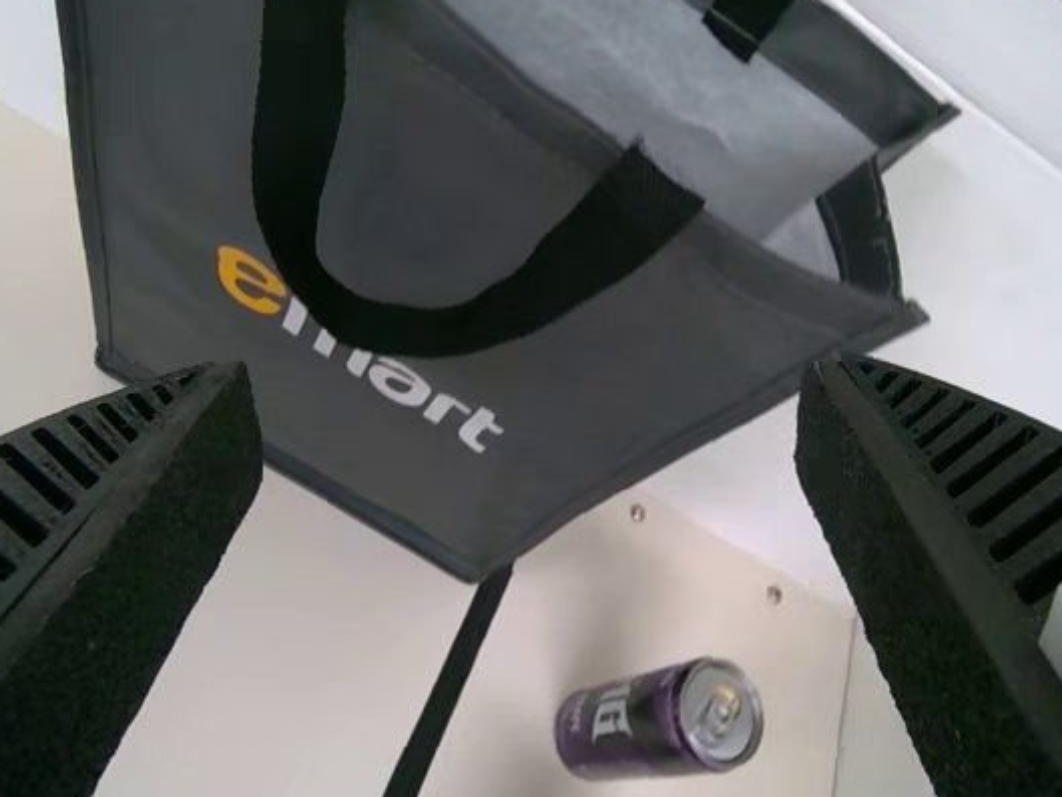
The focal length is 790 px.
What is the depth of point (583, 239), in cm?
24.3
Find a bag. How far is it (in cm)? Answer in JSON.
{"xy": [181, 149], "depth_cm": 30.7}
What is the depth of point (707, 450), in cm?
58.3
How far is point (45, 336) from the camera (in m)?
0.494
